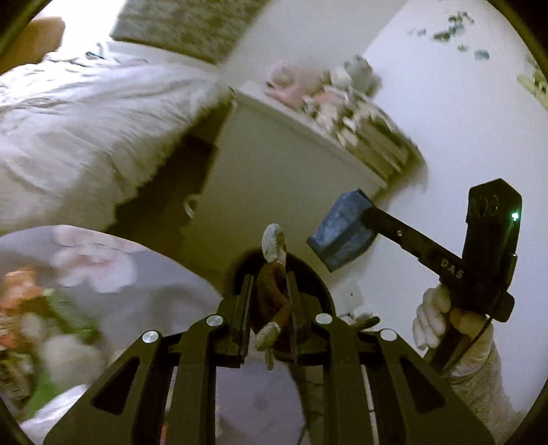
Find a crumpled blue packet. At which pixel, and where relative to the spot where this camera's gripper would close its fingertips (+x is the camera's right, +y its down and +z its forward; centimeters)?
[342,233], offset (7.0, -3.1, 6.4)

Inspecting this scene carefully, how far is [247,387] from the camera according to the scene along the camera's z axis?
0.201 metres

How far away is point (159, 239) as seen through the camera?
35.37 inches

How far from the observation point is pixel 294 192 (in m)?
0.700

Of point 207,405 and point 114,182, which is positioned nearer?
point 207,405

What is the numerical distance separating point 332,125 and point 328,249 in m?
0.688

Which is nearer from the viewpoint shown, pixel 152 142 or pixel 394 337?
pixel 394 337

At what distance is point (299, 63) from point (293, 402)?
181.7 cm

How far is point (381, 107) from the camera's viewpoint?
0.831 metres

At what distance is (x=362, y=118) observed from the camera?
549 millimetres

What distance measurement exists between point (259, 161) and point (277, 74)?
3.735 feet

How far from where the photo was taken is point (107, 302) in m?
0.182

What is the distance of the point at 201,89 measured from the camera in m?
1.064

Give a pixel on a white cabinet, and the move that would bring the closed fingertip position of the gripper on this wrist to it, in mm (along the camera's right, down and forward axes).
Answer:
[274,178], offset (14, -195, 526)

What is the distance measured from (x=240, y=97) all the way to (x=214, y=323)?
0.545 meters

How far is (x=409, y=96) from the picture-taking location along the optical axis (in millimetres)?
658

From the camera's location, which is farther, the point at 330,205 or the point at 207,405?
the point at 330,205

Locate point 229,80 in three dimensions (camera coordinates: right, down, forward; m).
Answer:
(-0.319, -1.169, 1.333)

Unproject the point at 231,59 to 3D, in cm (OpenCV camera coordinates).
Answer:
(-29.8, -131.4, 121.5)

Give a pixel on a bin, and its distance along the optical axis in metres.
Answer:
(316,277), 0.534 metres

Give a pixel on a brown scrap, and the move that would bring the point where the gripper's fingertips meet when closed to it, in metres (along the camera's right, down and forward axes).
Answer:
[273,243], offset (0.002, -0.025, 0.012)
